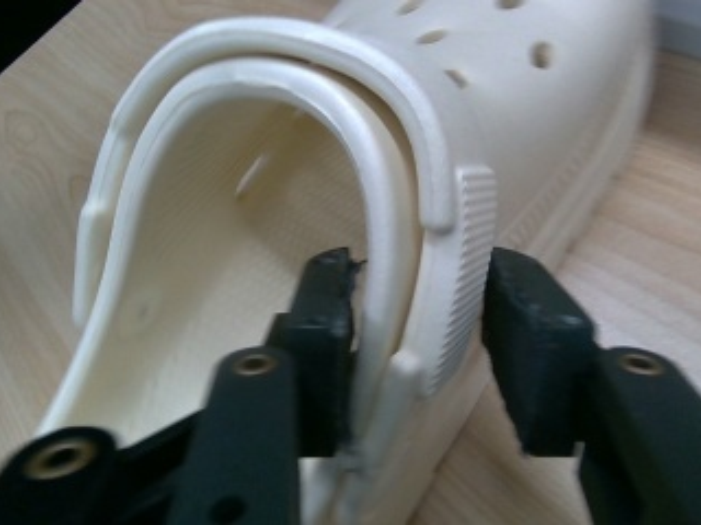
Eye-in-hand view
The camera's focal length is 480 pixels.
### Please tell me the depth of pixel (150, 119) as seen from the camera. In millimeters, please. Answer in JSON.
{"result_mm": 115}

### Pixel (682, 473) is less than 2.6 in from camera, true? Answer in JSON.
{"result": true}

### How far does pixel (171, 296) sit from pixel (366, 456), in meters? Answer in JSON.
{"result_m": 0.102}

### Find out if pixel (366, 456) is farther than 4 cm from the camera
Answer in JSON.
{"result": true}

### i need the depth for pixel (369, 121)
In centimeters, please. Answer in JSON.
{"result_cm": 8.6}

